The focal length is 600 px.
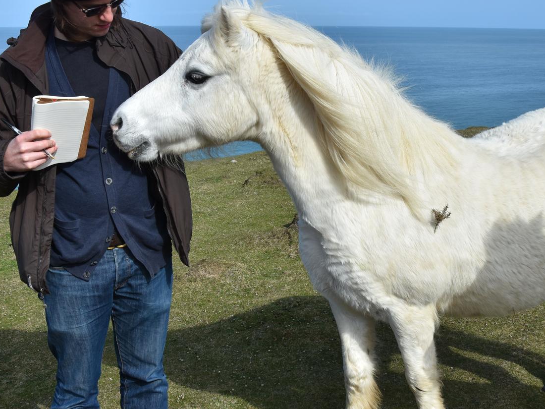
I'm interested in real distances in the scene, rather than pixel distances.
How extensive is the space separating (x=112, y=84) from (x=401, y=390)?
273cm

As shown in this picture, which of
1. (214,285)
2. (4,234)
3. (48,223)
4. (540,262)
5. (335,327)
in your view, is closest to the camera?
(48,223)

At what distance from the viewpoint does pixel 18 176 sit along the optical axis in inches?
96.4

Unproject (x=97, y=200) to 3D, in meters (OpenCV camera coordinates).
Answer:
(-0.75, -0.02, 2.66)

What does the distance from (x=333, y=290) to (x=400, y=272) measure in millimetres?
371

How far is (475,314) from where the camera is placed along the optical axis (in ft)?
10.6

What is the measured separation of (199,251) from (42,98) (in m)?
5.00

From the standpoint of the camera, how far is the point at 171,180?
2816 millimetres

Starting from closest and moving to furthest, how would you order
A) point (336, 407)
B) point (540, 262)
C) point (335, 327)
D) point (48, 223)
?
point (48, 223) → point (540, 262) → point (336, 407) → point (335, 327)

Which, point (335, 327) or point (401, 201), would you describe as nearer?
point (401, 201)

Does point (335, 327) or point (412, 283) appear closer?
point (412, 283)

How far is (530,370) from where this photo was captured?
13.8ft

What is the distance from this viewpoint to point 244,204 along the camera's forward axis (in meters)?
9.03

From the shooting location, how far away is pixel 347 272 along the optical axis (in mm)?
2847

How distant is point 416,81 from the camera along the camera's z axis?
47.8 meters

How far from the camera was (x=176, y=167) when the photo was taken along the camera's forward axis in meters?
2.84

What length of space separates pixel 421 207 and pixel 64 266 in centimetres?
162

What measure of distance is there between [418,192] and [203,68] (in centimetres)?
113

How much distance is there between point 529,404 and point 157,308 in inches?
98.7

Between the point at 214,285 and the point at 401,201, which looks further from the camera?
the point at 214,285

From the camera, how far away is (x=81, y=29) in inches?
101

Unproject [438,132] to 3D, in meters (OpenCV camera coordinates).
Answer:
(0.84, -0.36, 3.00)

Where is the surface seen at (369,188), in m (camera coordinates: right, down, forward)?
(0.45, -0.07, 2.77)
